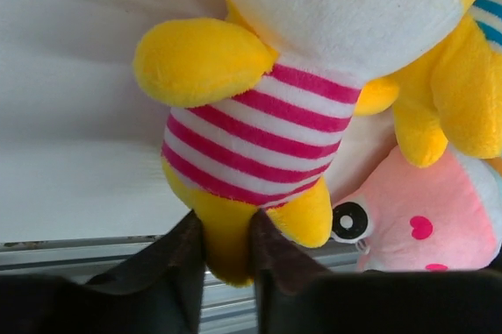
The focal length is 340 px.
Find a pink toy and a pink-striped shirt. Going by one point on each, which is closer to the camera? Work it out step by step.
Pink toy: pixel (424, 223), depth ≈ 22.3 cm
Pink-striped shirt: pixel (248, 126), depth ≈ 11.2 cm
Depths: 11.2 < 22.3
Closer: pink-striped shirt
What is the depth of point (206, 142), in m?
0.12
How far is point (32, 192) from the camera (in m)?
0.16
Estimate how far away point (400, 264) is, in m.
0.24
